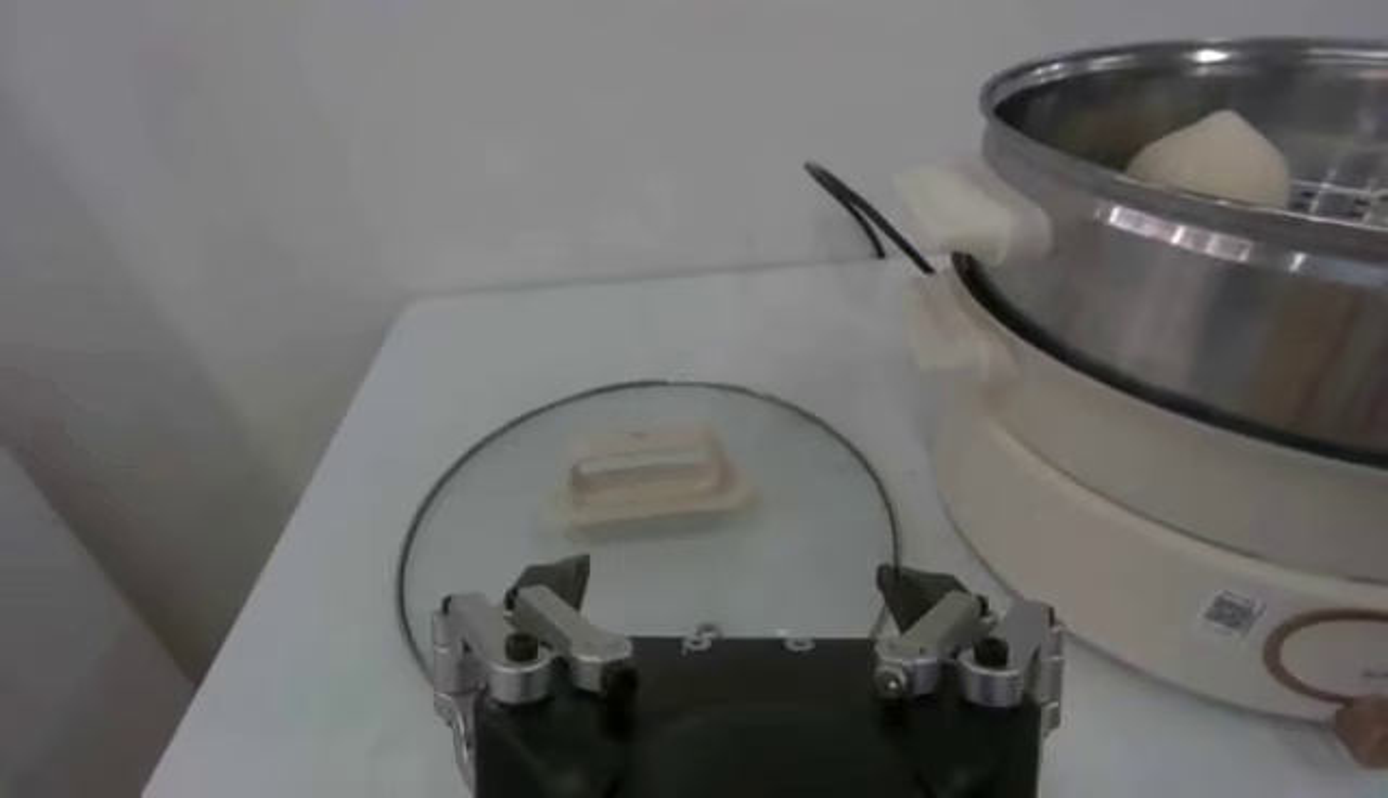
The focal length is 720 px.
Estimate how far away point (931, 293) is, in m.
0.353
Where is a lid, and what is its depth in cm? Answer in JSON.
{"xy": [686, 480], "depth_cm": 38.2}
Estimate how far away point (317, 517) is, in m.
0.428
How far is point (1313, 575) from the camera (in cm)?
25.5
